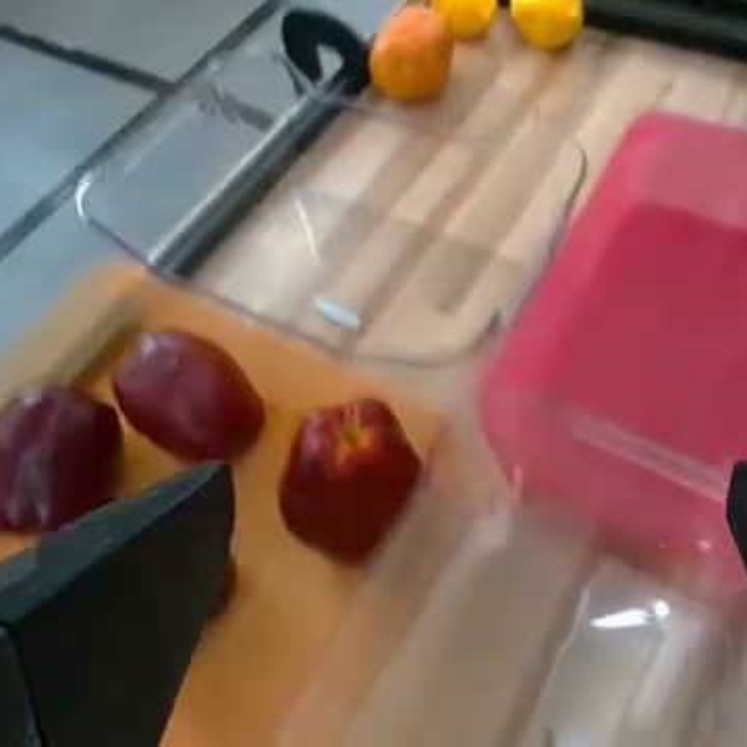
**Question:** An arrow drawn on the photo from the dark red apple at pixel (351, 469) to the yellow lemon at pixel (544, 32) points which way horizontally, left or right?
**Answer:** right

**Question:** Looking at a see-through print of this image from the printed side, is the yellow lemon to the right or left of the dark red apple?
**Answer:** right

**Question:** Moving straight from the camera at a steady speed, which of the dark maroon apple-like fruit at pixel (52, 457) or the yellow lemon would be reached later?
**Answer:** the yellow lemon

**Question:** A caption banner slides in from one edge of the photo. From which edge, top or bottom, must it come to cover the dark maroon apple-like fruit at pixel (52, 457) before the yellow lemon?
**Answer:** bottom

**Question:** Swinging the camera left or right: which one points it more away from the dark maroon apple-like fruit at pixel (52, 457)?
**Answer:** right

